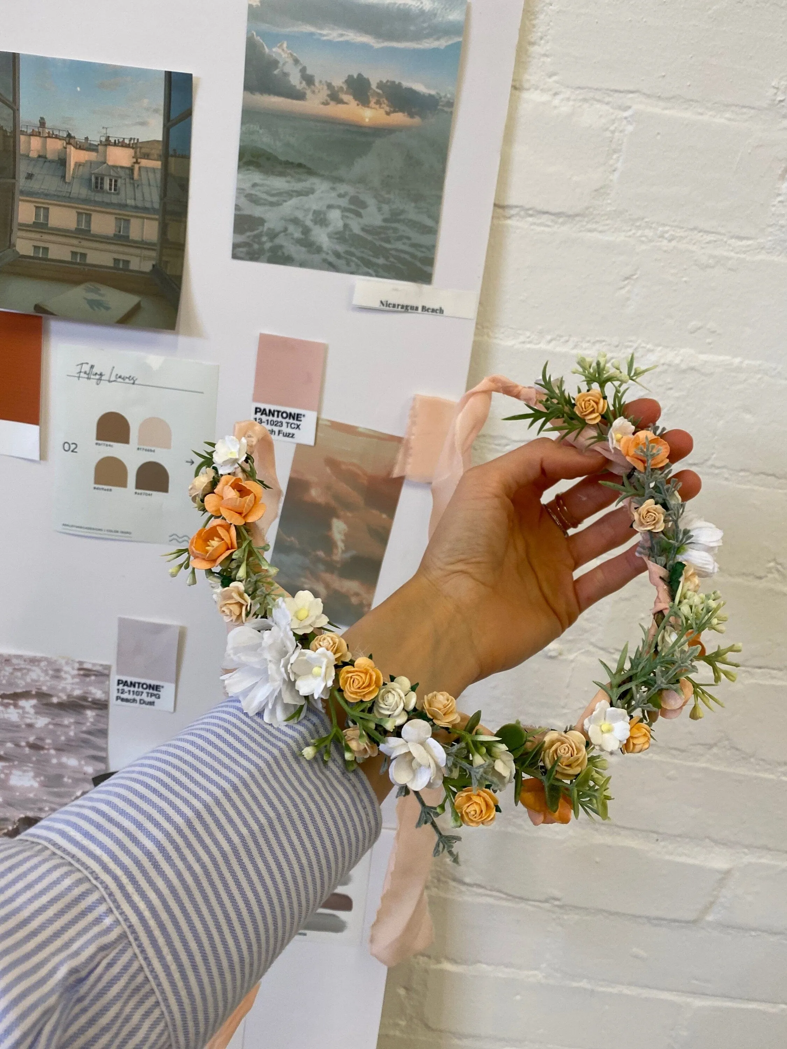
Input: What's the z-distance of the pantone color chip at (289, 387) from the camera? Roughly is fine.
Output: 60 cm
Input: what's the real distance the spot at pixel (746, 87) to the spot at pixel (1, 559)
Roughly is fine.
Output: 52 cm
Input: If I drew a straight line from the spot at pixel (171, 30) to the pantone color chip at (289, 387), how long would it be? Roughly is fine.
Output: 20 cm
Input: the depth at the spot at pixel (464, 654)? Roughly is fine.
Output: 56 cm
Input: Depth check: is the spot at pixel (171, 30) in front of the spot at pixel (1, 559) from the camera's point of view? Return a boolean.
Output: True
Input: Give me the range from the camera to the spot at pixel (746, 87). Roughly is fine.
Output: 55 cm
